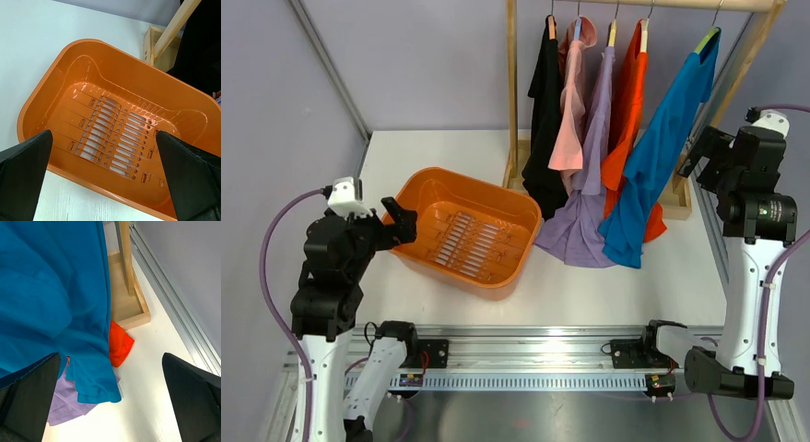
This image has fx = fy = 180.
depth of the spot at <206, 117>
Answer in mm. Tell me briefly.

427mm or so.

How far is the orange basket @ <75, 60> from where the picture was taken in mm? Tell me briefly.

Roughly 401mm from the viewpoint.

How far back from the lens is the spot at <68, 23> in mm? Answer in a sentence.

It's about 594mm away.

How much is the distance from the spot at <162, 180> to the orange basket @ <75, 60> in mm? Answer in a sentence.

My estimate is 359mm.

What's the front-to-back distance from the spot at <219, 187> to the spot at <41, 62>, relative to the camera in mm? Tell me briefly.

Estimated 440mm.

